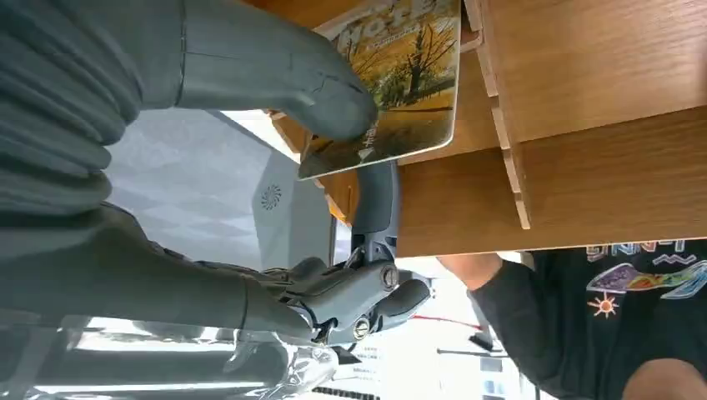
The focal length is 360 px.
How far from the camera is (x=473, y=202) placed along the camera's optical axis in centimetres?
21.2

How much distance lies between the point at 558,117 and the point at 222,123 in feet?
5.586

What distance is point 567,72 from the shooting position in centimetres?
17.0

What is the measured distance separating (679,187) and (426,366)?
5.456 m

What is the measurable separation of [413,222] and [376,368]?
5100mm

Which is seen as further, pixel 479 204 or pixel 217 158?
pixel 217 158

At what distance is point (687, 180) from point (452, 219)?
0.109 meters

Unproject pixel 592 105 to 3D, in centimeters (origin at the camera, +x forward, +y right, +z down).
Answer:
(18.0, 12.0, -4.9)

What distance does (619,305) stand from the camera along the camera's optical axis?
0.684 m

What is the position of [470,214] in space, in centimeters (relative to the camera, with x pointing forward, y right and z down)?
(21.0, 6.8, 0.7)

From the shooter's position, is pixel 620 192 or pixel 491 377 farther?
pixel 491 377

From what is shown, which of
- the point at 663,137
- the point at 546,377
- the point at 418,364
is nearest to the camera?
the point at 663,137

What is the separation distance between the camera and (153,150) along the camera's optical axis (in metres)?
1.972

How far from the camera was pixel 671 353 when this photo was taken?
0.628 metres

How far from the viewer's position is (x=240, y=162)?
6.956ft

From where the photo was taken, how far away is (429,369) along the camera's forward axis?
5090mm

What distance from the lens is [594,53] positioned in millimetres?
160
